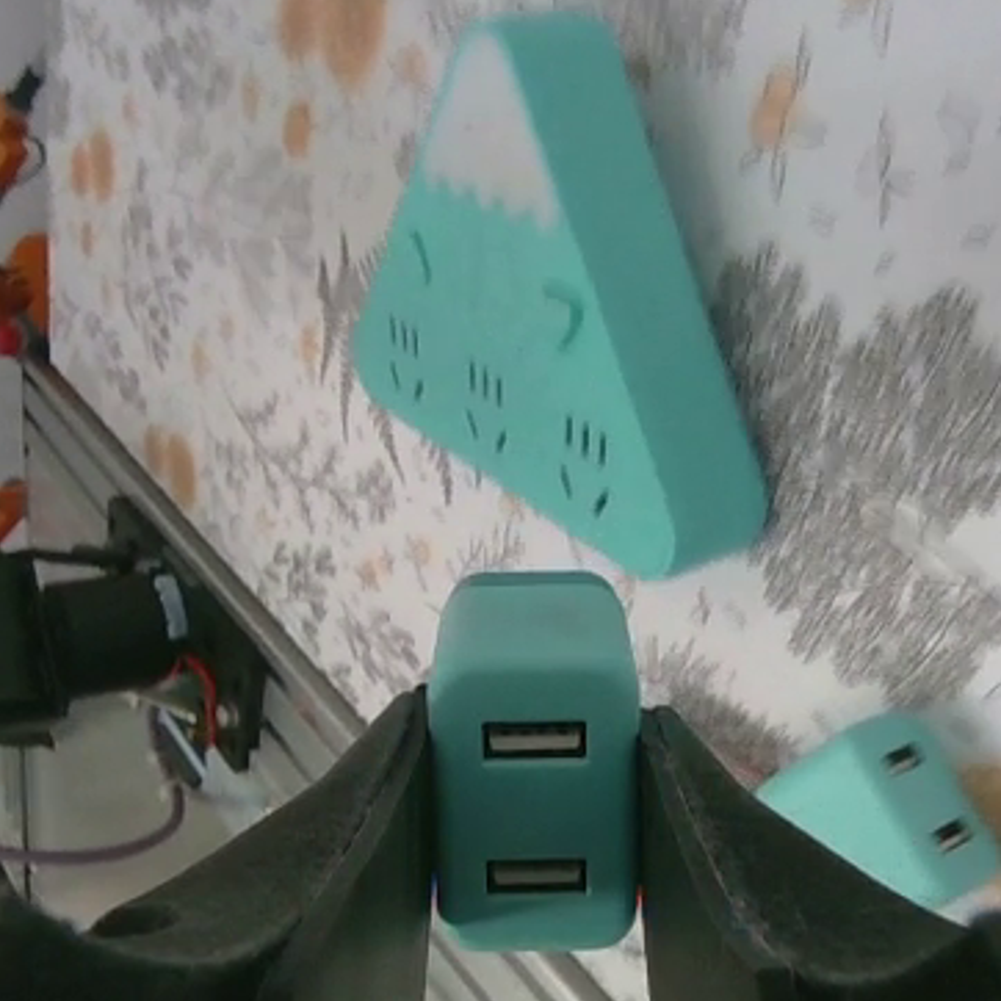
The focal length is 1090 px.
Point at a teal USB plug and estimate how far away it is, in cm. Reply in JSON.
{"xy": [532, 695], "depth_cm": 13.1}
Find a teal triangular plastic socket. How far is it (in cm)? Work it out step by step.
Location: (532, 330)
Edge pixels: (445, 84), (604, 553)
Size in the image = √((604 − 445)² + (553 − 84)²) = 495 px
True size ≈ 11.9 cm
Depth = focal length × true size / size in the image = 1090 × 11.9 / 495 = 26.2 cm
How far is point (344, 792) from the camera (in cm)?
10.6
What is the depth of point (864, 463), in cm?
24.2
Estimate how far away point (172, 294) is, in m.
0.541
